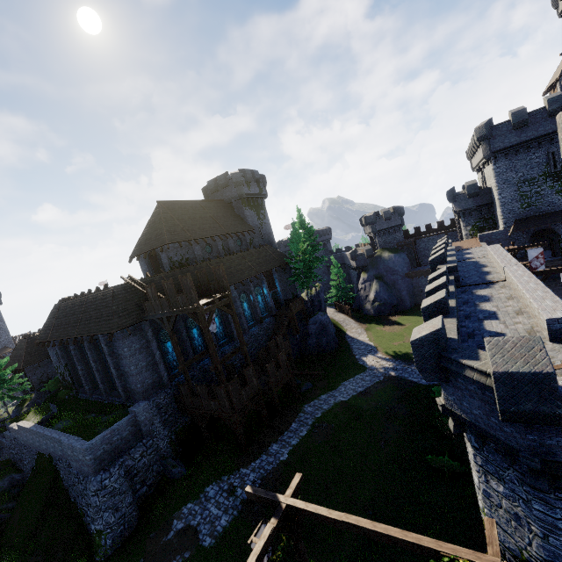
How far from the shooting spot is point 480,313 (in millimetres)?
15617

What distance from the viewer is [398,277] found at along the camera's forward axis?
1948 inches

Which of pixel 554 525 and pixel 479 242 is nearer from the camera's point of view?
pixel 554 525

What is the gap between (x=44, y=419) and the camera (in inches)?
1016

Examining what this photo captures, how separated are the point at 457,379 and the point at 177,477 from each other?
19139 millimetres

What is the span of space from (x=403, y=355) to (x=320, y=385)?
446 inches

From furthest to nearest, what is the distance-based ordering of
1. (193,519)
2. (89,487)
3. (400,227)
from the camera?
(400,227)
(89,487)
(193,519)

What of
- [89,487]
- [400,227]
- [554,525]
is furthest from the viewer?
[400,227]

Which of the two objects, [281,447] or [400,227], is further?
[400,227]

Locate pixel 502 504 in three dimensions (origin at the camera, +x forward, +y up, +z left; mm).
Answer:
(10852, -8630, -8563)

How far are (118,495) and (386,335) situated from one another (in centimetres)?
3498

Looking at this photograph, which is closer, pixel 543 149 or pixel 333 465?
pixel 333 465

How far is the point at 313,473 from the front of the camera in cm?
1850

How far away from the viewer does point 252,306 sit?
34.3 metres

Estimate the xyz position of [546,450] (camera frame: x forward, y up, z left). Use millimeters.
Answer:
(8297, -4991, -7843)

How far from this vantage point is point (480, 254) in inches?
1167

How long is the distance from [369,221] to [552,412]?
157 ft

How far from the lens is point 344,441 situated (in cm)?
2120

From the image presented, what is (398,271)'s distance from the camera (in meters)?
49.7

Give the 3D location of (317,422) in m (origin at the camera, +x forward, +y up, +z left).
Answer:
(22.81, -11.51, -2.96)

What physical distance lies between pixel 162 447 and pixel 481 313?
75.1 ft

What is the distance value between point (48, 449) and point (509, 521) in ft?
94.8

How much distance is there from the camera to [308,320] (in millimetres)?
38969
